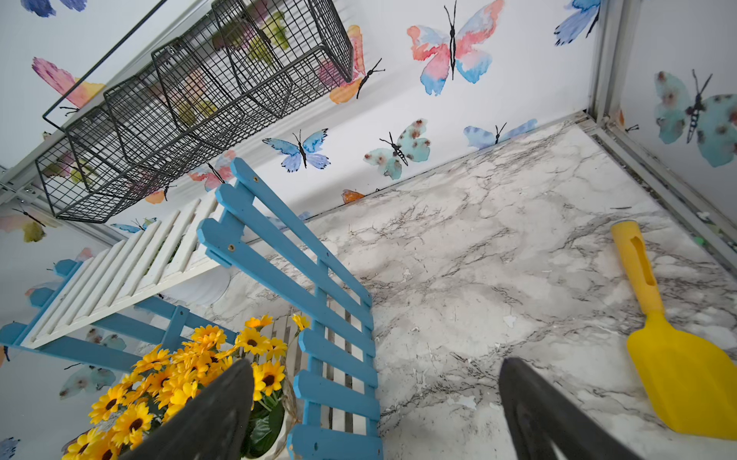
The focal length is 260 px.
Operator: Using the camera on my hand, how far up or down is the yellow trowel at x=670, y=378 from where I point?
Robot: Down 128 mm.
